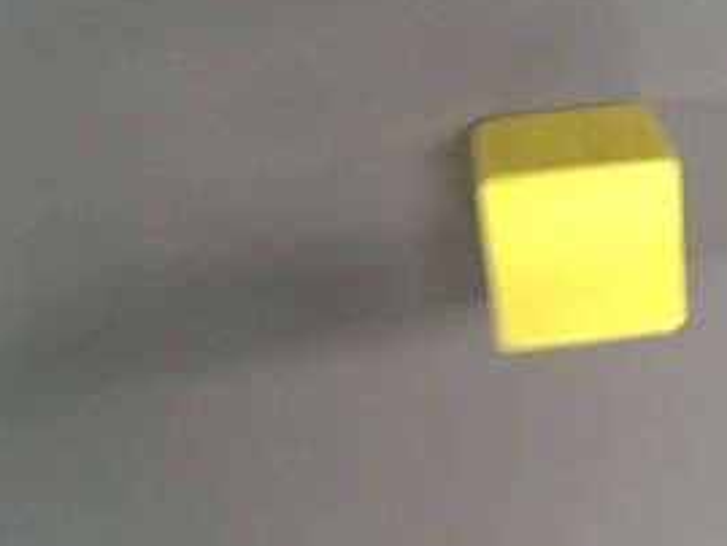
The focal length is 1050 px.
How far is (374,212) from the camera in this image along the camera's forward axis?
309 mm

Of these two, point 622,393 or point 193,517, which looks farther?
point 193,517

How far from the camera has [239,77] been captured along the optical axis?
294 millimetres

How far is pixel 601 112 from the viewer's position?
283 mm

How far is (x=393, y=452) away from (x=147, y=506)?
85mm

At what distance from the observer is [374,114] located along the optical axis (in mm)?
295

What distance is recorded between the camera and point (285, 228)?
12.34 inches

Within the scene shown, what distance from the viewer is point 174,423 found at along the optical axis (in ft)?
1.144

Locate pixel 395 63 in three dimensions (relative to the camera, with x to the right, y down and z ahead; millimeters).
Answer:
(9, -58, 288)

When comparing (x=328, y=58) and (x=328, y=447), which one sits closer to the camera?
(x=328, y=58)

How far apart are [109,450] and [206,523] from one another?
41 mm

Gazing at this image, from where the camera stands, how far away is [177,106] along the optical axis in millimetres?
300

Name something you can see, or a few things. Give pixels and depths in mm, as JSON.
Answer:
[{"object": "block", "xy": [582, 220], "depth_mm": 250}]

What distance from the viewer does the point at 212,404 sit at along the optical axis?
0.344 m

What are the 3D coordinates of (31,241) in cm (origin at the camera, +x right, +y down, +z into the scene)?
(-9.6, -0.9, 32.3)

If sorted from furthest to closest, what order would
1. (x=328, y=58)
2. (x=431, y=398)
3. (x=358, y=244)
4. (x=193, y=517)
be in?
1. (x=193, y=517)
2. (x=431, y=398)
3. (x=358, y=244)
4. (x=328, y=58)

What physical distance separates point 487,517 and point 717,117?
6.17 inches

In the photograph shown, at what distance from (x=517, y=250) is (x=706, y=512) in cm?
15.1
